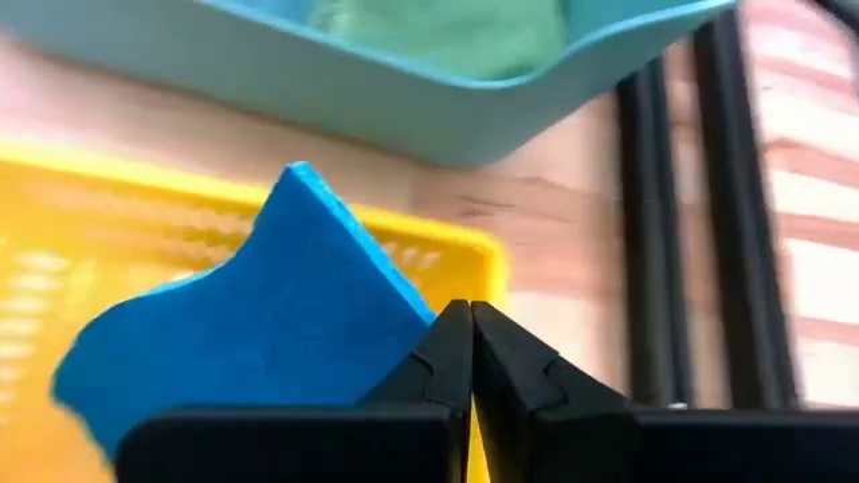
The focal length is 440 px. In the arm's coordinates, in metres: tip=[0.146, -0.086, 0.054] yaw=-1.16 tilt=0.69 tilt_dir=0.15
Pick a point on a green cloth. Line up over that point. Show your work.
Green cloth: at (481, 39)
Where the gripper would land: (417, 341)
Error right in the image ~ 0.021 m
Error up in the image ~ 0.131 m
Image right, in the arm's axes = (cos(yaw), sin(yaw)) = (cos(-1.16), sin(-1.16)) = (0.399, -0.917)
Image up, in the arm's axes = (-sin(yaw), cos(yaw)) = (0.917, 0.399)
Move = error right * image right + error up * image up = 0.021 * (0.399, -0.917) + 0.131 * (0.917, 0.399) = (0.129, 0.033) m
Goal = tip + move = (0.146, -0.086) + (0.129, 0.033) = (0.275, -0.053) m
Distance to move = sqrt(0.129**2 + 0.033**2) = 0.133 m
Lined up already (within 0.02 m)? 0.133 >= 0.02, so no
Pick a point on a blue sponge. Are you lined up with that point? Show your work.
Blue sponge: at (287, 328)
Where the gripper would land: (417, 341)
Error right in the image ~ -0.046 m
Error up in the image ~ -0.002 m
Image right, in the arm's axes = (cos(yaw), sin(yaw)) = (cos(-1.16), sin(-1.16)) = (0.399, -0.917)
Image up, in the arm's axes = (-sin(yaw), cos(yaw)) = (0.917, 0.399)
Move = error right * image right + error up * image up = -0.046 * (0.399, -0.917) + (-0.002) * (0.917, 0.399) = (-0.020, 0.041) m
Goal = tip + move = (0.146, -0.086) + (-0.020, 0.041) = (0.126, -0.045) m
Distance to move = sqrt((-0.020)**2 + 0.041**2) = 0.046 m
Lined up (within 0.02 m)? 0.046 >= 0.02, so no
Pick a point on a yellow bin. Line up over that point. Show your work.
Yellow bin: at (73, 207)
Where the gripper would land: (417, 341)
Error right in the image ~ -0.120 m
Error up in the image ~ 0.038 m
Image right, in the arm's axes = (cos(yaw), sin(yaw)) = (cos(-1.16), sin(-1.16)) = (0.399, -0.917)
Image up, in the arm's axes = (-sin(yaw), cos(yaw)) = (0.917, 0.399)
Move = error right * image right + error up * image up = -0.120 * (0.399, -0.917) + 0.038 * (0.917, 0.399) = (-0.013, 0.125) m
Goal = tip + move = (0.146, -0.086) + (-0.013, 0.125) = (0.133, 0.039) m
Distance to move = sqrt((-0.013)**2 + 0.125**2) = 0.126 m
Lined up already (within 0.02 m)? 0.126 >= 0.02, so no
